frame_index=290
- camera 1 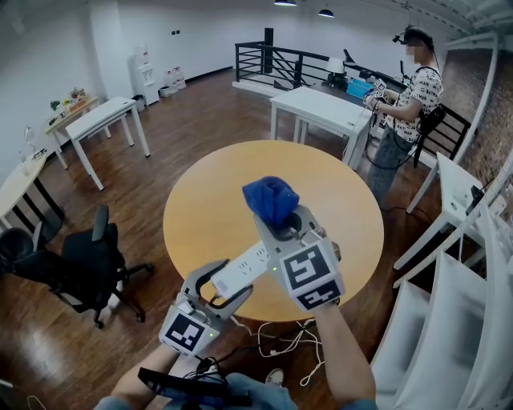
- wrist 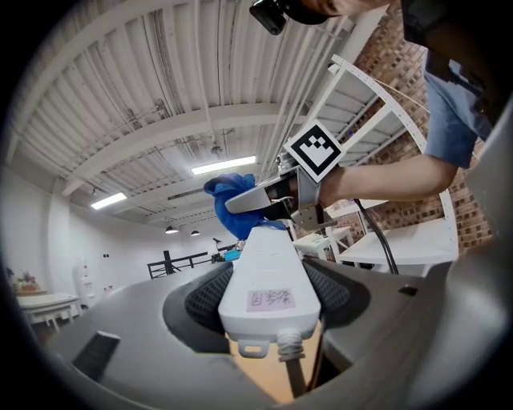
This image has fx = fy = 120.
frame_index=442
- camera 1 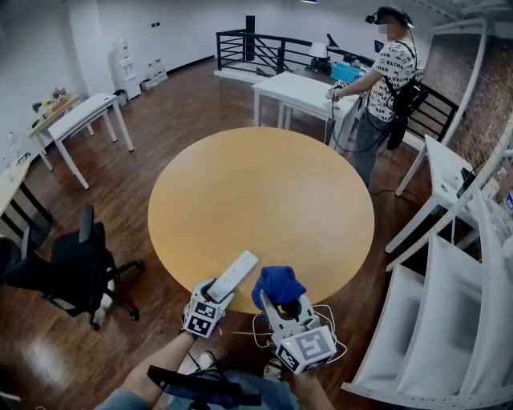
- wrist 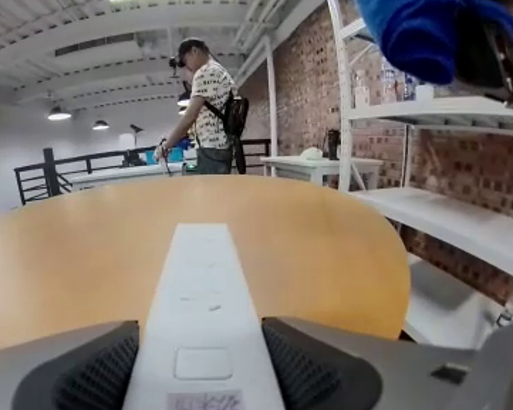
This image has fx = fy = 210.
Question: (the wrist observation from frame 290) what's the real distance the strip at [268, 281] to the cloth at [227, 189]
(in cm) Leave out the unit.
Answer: 15

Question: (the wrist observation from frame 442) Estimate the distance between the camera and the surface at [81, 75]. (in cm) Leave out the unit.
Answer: 290

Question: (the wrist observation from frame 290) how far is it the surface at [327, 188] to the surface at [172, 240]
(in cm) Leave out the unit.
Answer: 574

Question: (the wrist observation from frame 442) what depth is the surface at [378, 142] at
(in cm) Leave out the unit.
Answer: 182

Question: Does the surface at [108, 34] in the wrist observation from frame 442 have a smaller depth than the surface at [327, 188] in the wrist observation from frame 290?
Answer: no

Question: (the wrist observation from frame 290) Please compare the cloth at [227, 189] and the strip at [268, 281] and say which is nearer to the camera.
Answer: strip

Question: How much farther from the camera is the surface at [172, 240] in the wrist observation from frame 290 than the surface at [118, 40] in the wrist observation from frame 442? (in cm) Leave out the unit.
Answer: 189

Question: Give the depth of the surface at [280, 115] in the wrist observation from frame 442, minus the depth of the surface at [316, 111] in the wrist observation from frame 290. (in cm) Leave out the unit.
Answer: 251

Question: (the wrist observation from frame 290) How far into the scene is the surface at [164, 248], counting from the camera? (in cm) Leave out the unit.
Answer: 391

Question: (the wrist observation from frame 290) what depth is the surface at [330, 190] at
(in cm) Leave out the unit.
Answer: 17

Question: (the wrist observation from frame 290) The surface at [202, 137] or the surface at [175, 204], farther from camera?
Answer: surface at [175, 204]

